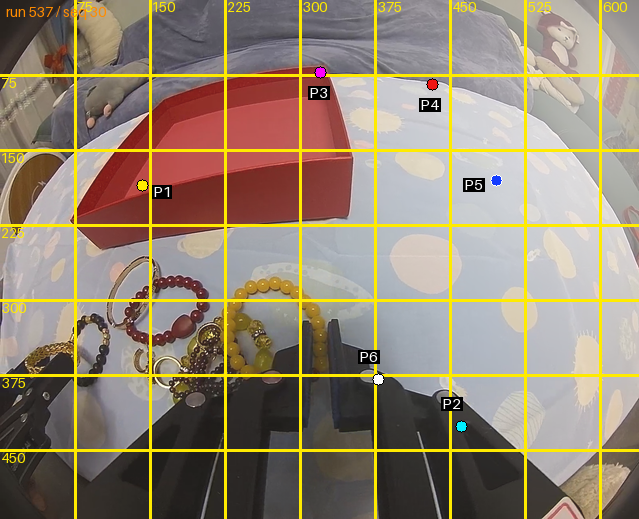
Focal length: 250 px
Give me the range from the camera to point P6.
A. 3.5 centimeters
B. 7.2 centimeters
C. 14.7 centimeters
B. 7.2 centimeters

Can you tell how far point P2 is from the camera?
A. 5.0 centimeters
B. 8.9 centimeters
A. 5.0 centimeters

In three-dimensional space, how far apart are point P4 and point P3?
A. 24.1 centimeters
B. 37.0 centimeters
A. 24.1 centimeters

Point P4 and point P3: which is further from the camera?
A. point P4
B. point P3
A. point P4

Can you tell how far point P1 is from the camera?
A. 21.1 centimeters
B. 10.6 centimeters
A. 21.1 centimeters

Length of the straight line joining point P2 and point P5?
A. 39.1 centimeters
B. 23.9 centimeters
B. 23.9 centimeters

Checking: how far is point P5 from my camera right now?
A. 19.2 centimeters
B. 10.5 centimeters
A. 19.2 centimeters

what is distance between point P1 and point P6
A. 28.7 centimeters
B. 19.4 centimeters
A. 28.7 centimeters

